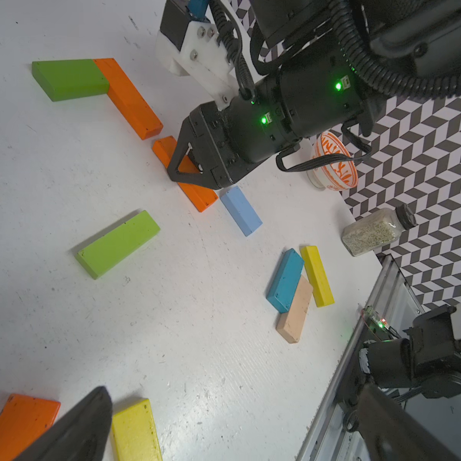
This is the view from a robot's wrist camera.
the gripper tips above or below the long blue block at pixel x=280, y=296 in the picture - below
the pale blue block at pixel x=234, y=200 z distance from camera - 341 mm
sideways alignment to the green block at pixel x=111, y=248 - 100 mm to the left
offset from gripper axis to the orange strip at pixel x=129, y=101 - 107 mm to the left / 93 mm up
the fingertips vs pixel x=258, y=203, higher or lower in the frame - lower
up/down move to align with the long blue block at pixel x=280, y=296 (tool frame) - 114 mm down
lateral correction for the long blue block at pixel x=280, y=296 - right
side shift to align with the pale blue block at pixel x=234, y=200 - 14 mm to the right
